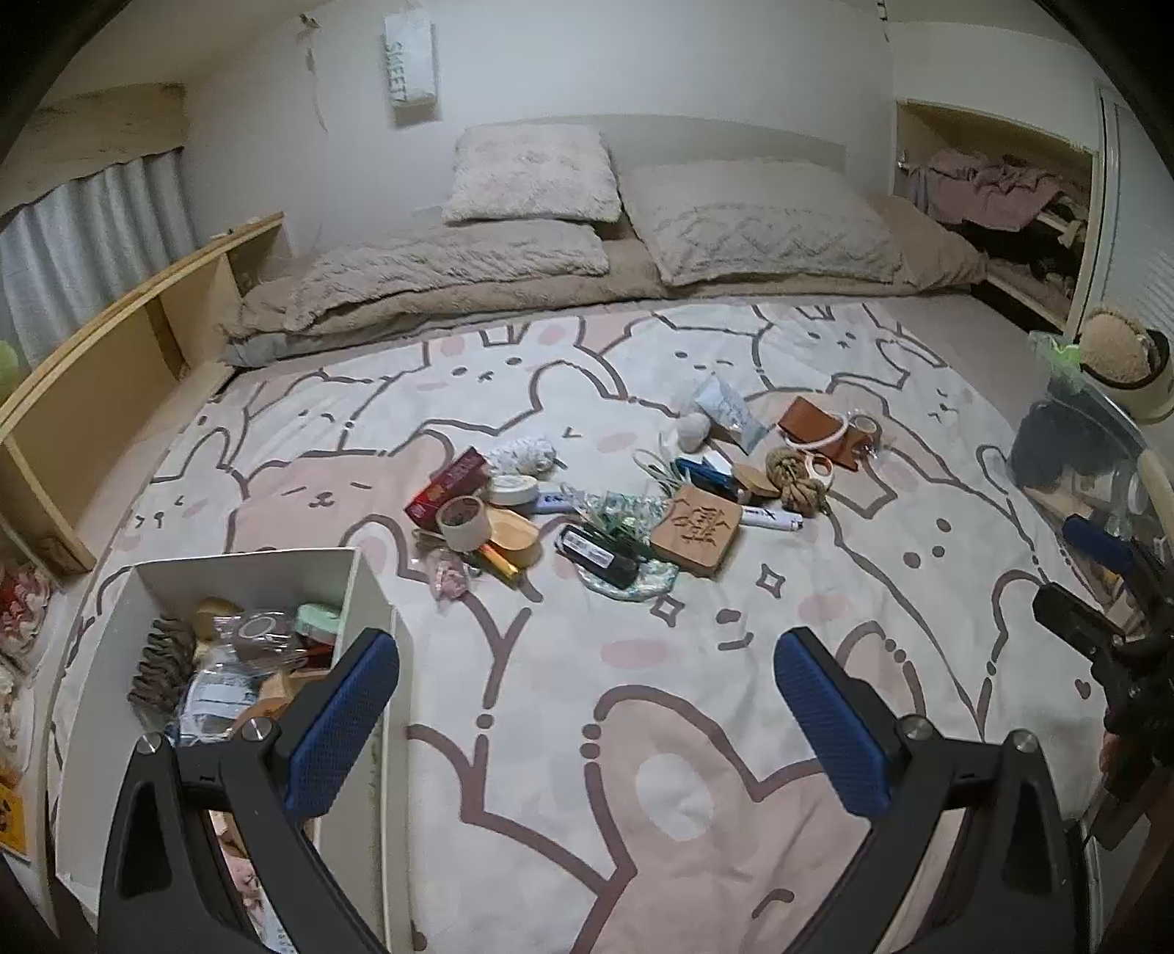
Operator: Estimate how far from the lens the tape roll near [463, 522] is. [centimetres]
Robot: 39.2 centimetres
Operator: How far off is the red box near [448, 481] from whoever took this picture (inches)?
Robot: 15.5 inches
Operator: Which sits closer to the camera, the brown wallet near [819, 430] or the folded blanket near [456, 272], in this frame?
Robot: the brown wallet
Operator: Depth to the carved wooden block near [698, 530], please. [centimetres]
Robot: 37.8 centimetres
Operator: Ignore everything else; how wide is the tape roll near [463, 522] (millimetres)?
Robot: 44 millimetres
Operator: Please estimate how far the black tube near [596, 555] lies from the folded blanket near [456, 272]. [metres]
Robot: 0.671 metres
